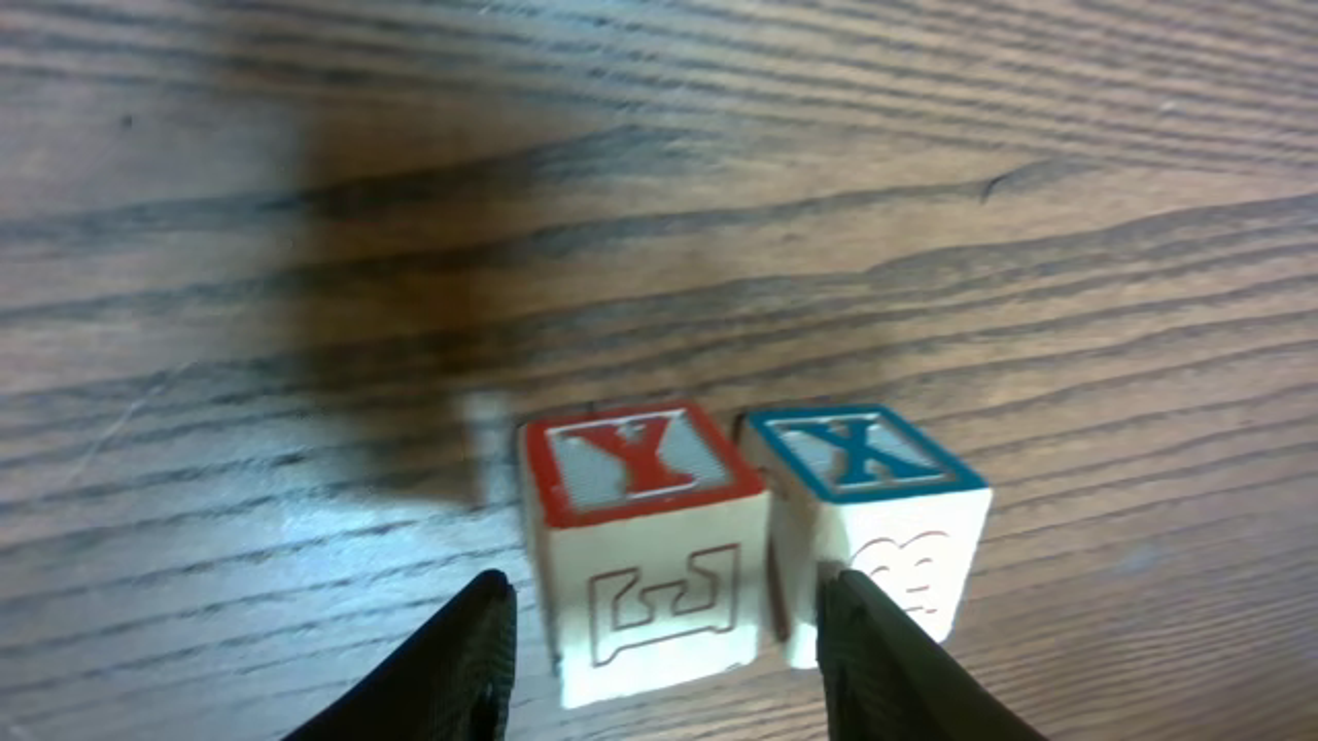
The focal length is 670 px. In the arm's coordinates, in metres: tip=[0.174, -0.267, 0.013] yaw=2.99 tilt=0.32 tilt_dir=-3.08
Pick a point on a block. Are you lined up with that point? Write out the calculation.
Block: pixel (643, 490)
Spot straight below the gripper: (655, 609)
Gap right in the image ≈ -0.001 m
Gap up in the image ≈ 0.020 m
Image right, in the arm's axes = (cos(yaw), sin(yaw)) = (cos(2.99), sin(2.99)) = (-0.989, 0.151)
Image up, in the arm's axes = (-sin(yaw), cos(yaw)) = (-0.151, -0.989)
Move = gap right × image right + gap up × image up = -0.001 × (-0.989, 0.151) + 0.020 × (-0.151, -0.989) = (-0.002, -0.020) m
Goal = tip + move = (0.174, -0.267) + (-0.002, -0.020) = (0.172, -0.287) m
Length of the move = √((-0.002)² + (-0.020)²) = 0.02010 m
Lined up (within 0.02 m)? 0.02010 ≥ 0.02, so no
